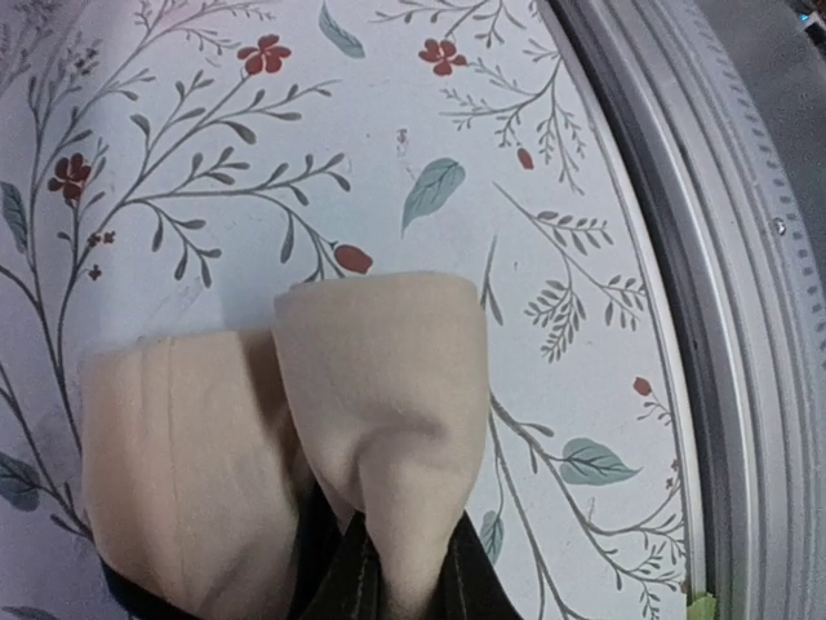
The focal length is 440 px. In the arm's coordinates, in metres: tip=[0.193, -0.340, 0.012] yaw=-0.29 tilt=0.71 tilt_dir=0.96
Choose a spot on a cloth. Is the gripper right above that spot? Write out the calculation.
Cloth: pixel (196, 477)
Where the gripper would land: (410, 526)
Offset right in the image ~ -0.048 m
Offset up in the image ~ 0.012 m
Image right, in the arm's axes = (cos(yaw), sin(yaw)) = (cos(-0.29), sin(-0.29)) = (0.958, -0.286)
Image up, in the arm's axes = (-sin(yaw), cos(yaw)) = (0.286, 0.958)
Move = offset right * image right + offset up * image up = -0.048 * (0.958, -0.286) + 0.012 * (0.286, 0.958) = (-0.043, 0.025) m
Goal = tip + move = (0.193, -0.340) + (-0.043, 0.025) = (0.150, -0.315) m
Distance to move = sqrt((-0.043)**2 + 0.025**2) = 0.050 m
Lined up (within 0.02 m)? 0.050 >= 0.02, so no
